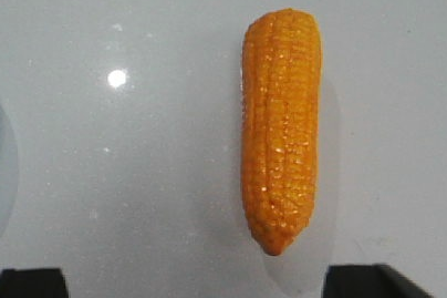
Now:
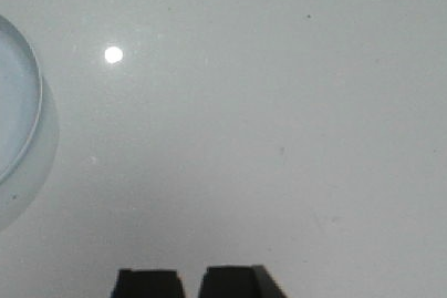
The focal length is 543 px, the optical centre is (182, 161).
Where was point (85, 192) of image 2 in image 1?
[55, 238]
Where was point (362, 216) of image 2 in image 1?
[413, 234]
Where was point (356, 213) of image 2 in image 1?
[405, 231]
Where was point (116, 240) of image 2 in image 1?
[98, 297]
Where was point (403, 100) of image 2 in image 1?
[446, 80]
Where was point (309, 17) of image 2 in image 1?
out of view
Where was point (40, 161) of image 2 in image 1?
out of view
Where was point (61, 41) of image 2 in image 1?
[15, 55]
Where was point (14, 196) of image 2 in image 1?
out of view
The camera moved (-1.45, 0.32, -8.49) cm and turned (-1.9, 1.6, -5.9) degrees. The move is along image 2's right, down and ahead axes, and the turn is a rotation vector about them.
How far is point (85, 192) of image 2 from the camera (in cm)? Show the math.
Same point in image 1: (55, 238)
Lens distortion: small
Without the rotation = (55, 238) rotated by (1.9, -1.6, 5.9) degrees = (33, 206)
Parallax in x = 33 − 85 = -52 px
Pixels from centre = 33 − 182 = -149 px
Depth = (focal length × move right − pixels from centre × move ahead) / parallax = (543 × (-1.45) − (-149) × (-8.49)) / (-52) = (-787.35 − 1265.01) / (-52) = -2052.36 / (-52) = 39.5 cm
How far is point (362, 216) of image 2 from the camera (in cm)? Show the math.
Same point in image 1: (413, 234)
Lens distortion: small
Without the rotation = (413, 234) rotated by (1.9, -1.6, 5.9) degrees = (387, 237)
Parallax in x = 387 − 362 = 25 px
Pixels from centre = 387 − 182 = 205 px
Depth = (focal length × move right − pixels from centre × move ahead) / parallax = (543 × (-1.45) − 205 × (-8.49)) / 25 = (-787.35 − (-1740.45)) / 25 = 953.1 / 25 = 38.1 cm
